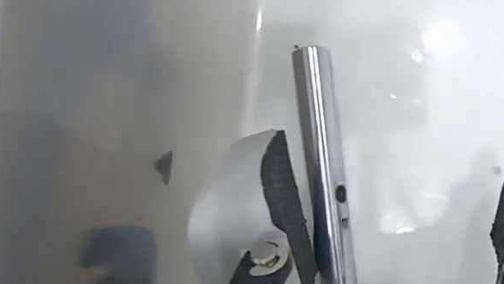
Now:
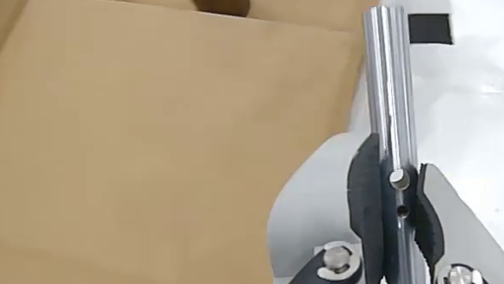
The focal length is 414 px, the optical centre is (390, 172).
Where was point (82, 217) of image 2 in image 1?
out of view
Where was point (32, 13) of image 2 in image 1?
out of view
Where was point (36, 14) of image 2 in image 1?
out of view
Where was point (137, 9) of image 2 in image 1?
out of view
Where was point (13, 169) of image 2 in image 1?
out of view
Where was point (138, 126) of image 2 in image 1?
out of view
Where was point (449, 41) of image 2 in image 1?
out of view
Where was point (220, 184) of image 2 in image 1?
out of view
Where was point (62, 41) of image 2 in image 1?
out of view
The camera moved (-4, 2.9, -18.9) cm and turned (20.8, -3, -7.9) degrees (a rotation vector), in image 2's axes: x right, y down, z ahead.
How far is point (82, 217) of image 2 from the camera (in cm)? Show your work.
Match in image 1: out of view, so can't triangulate
Estimated depth ~ 28.1 cm
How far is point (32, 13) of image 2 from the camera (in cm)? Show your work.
Match in image 1: out of view, so can't triangulate
Estimated depth ~ 33.8 cm
